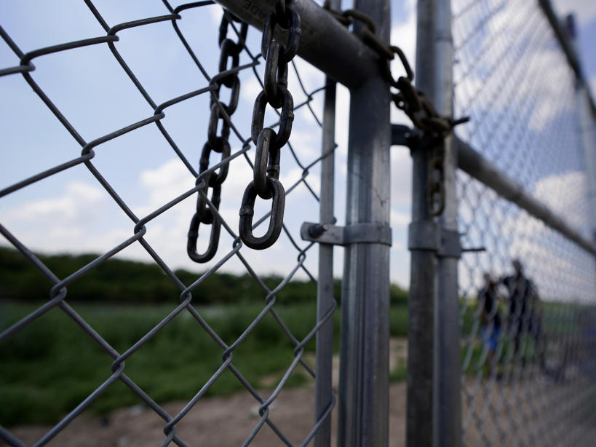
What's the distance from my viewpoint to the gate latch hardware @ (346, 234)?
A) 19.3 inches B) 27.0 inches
A)
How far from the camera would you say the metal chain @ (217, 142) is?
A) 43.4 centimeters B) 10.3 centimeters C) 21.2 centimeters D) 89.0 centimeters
A)
